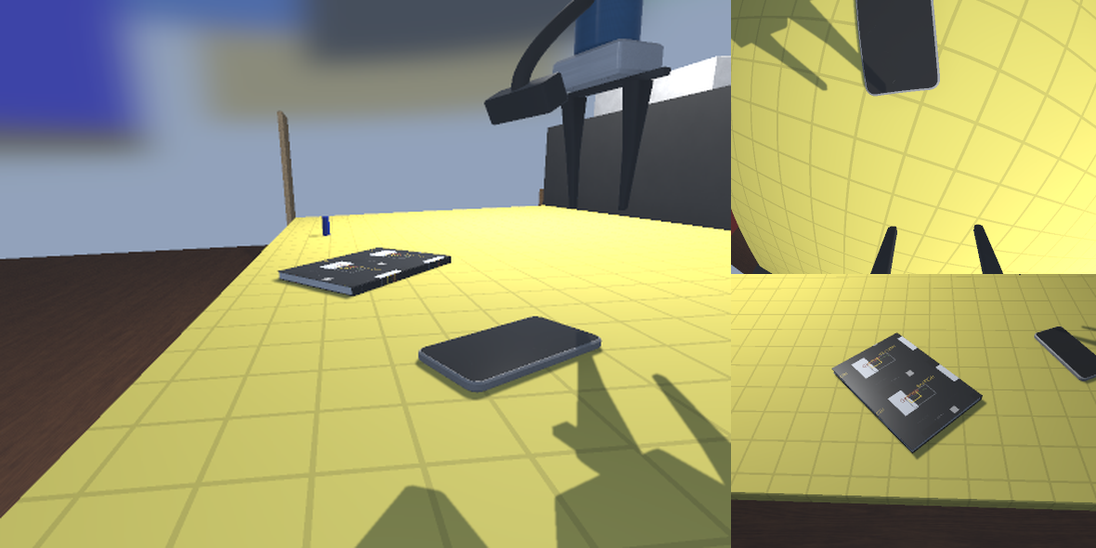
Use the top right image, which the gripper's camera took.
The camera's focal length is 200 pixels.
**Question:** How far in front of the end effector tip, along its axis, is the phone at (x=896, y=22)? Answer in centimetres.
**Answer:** Only counting the approach direction, the phone at (x=896, y=22) is forward of the fingertip plane by 9.8 centimetres.

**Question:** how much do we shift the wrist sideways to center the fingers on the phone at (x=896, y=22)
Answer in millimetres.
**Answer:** The lateral move that lines the hand up with the phone at (x=896, y=22) is 32 millimetres left.

